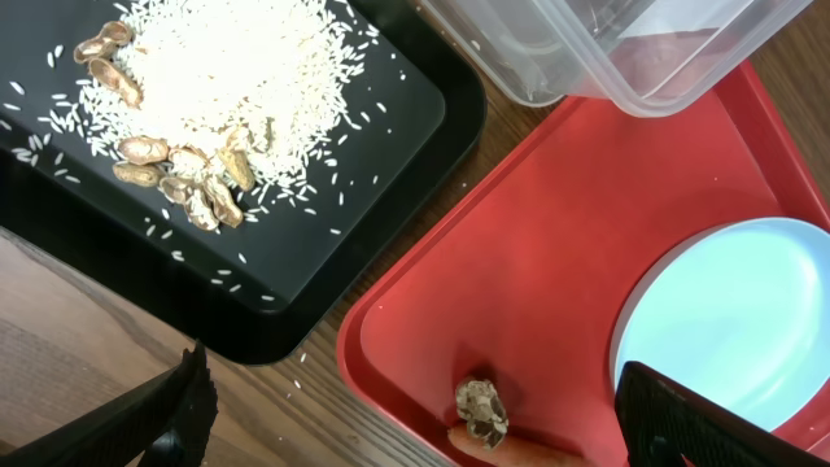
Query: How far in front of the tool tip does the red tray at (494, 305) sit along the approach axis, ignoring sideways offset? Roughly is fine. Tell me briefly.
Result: The red tray: 15 centimeters.
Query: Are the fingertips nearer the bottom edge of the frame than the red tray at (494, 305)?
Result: Yes.
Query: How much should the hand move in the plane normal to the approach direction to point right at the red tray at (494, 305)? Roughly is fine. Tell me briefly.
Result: The gripper should go 5 centimeters right and 9 centimeters down.
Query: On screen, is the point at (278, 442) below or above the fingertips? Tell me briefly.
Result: The point at (278, 442) appears below the fingertips in the image.
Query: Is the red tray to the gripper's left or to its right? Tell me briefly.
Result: Confirmed: right.
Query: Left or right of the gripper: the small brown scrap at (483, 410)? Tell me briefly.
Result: For the small brown scrap at (483, 410), it's right.
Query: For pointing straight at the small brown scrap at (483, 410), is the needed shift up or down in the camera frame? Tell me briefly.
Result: The answer is down.
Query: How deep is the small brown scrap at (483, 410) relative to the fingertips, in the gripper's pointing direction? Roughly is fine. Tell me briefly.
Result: 12 centimeters ahead.
